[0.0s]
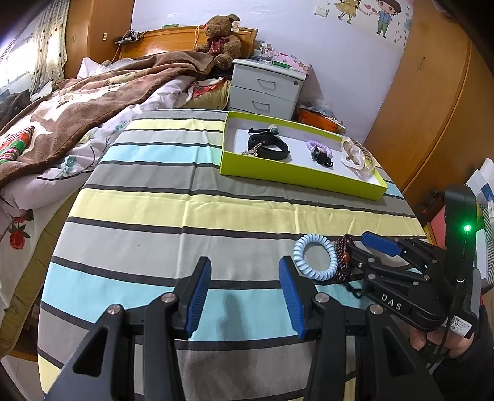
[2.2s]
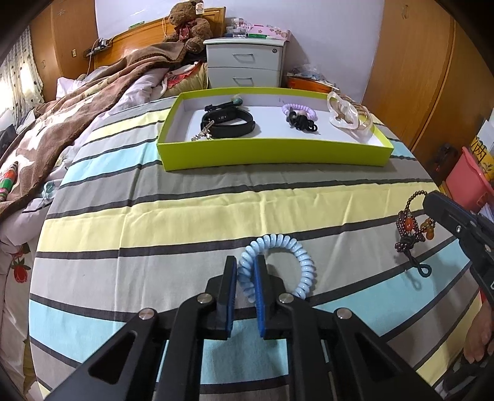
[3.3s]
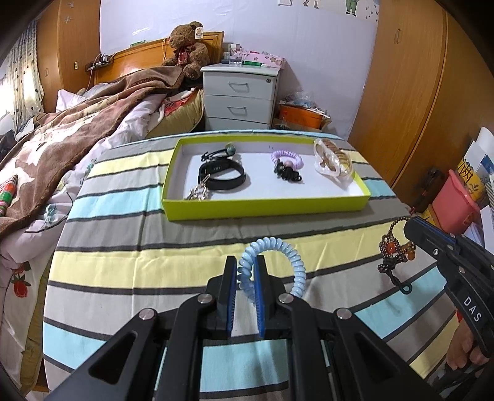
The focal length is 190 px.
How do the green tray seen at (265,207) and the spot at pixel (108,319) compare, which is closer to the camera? The spot at pixel (108,319)
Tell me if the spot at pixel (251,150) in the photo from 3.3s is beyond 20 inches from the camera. No
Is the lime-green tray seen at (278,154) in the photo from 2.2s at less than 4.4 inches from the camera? No
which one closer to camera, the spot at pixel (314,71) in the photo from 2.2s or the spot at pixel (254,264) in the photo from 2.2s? The spot at pixel (254,264) in the photo from 2.2s
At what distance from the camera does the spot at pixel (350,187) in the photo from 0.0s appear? 9.8 inches
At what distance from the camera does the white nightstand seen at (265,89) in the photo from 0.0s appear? 34.3 inches
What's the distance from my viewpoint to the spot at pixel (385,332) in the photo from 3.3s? 5.3 inches
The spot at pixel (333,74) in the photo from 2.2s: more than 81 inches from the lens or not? No
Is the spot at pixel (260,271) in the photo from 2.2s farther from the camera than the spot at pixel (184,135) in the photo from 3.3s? No
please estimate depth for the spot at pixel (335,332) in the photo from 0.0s 2.2 inches
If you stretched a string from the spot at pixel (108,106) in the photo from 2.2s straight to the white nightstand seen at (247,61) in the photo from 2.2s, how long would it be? 26.6 inches
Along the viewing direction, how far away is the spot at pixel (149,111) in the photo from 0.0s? 13.4 inches
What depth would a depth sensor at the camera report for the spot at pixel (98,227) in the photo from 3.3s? 7.8 inches
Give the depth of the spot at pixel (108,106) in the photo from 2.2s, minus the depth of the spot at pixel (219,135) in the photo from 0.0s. 5.9 inches
